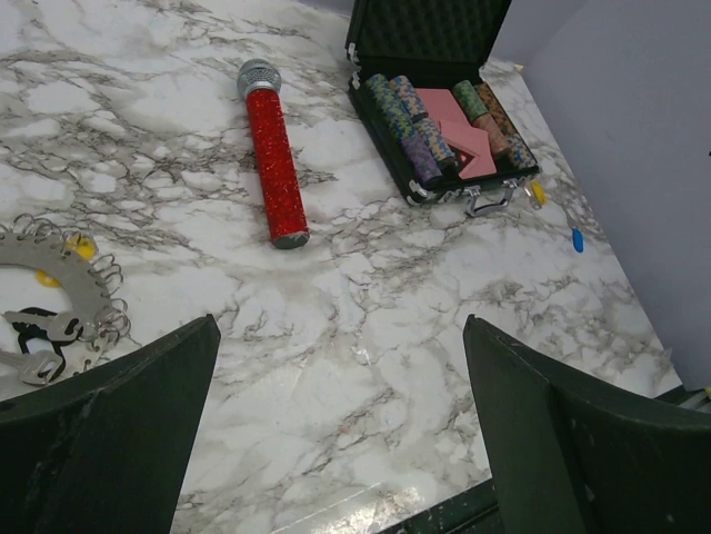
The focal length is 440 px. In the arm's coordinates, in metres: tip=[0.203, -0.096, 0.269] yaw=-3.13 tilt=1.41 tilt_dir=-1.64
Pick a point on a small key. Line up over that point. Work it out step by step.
Small key: pixel (38, 367)
Where the gripper would land: (198, 436)
Error right in the image ≈ -0.121 m
Error up in the image ≈ 0.036 m
Image right, in the arm's axes = (cos(yaw), sin(yaw)) = (cos(-3.13), sin(-3.13)) = (-1.000, -0.012)
Image up, in the arm's axes = (-sin(yaw), cos(yaw)) = (0.012, -1.000)
Move = error right × image right + error up × image up = -0.121 × (-1.000, -0.012) + 0.036 × (0.012, -1.000) = (0.121, -0.035) m
Target = tip + move = (0.203, -0.096) + (0.121, -0.035) = (0.324, -0.131) m
Length of the move = √(0.121² + (-0.035)²) = 0.126 m
Lined up before moving (within 0.02 m)? 0.126 ≥ 0.02, so no
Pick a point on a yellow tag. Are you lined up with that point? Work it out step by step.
Yellow tag: pixel (82, 245)
Where the gripper would land: (198, 436)
Error right in the image ≈ -0.121 m
Error up in the image ≈ 0.142 m
Image right, in the arm's axes = (cos(yaw), sin(yaw)) = (cos(-3.13), sin(-3.13)) = (-1.000, -0.012)
Image up, in the arm's axes = (-sin(yaw), cos(yaw)) = (0.012, -1.000)
Move = error right × image right + error up × image up = -0.121 × (-1.000, -0.012) + 0.142 × (0.012, -1.000) = (0.123, -0.141) m
Target = tip + move = (0.203, -0.096) + (0.123, -0.141) = (0.326, -0.237) m
Length of the move = √(0.123² + (-0.141)²) = 0.187 m
Lined up (within 0.02 m)? 0.187 ≥ 0.02, so no
